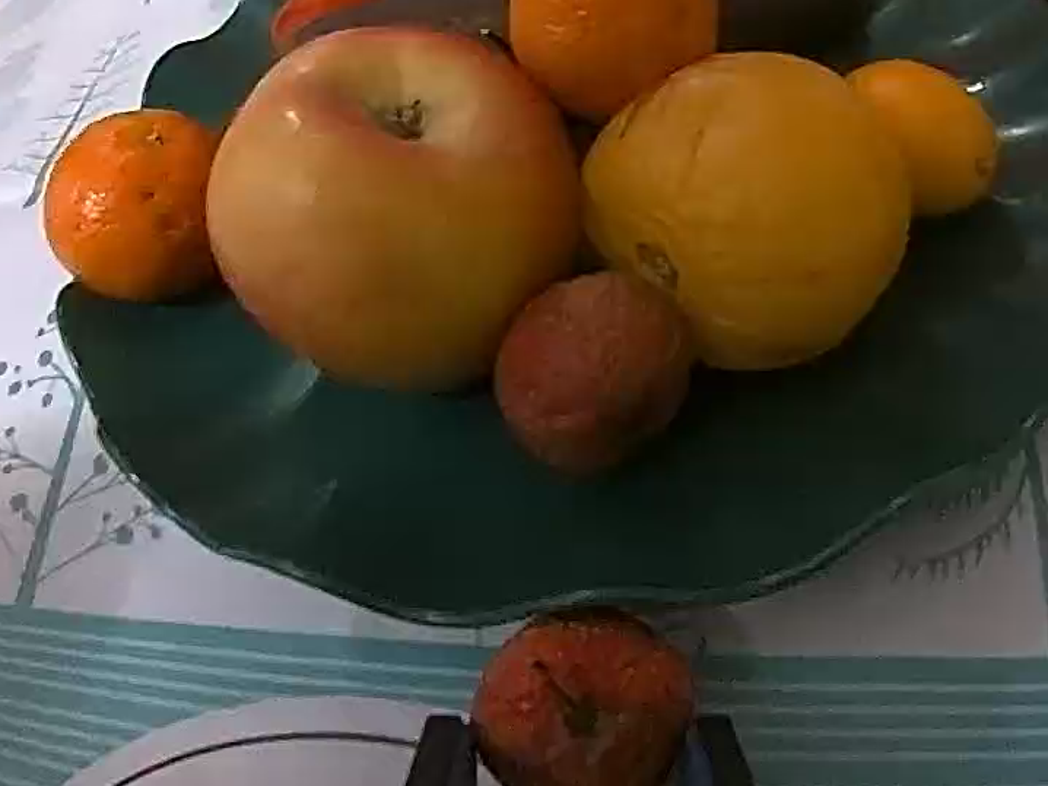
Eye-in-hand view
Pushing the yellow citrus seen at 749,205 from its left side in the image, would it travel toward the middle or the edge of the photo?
the edge
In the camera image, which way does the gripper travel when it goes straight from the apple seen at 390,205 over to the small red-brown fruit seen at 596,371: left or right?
right
